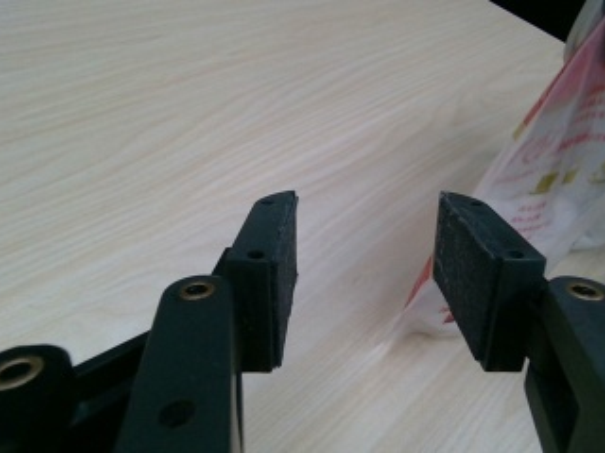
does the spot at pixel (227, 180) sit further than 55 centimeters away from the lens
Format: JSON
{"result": false}
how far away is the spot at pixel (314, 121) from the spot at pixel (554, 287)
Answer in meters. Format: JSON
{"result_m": 0.297}
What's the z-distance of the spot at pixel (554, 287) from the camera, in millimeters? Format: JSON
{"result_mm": 70}
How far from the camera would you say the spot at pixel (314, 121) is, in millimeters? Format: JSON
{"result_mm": 347}
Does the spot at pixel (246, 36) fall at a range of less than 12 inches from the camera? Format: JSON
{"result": false}
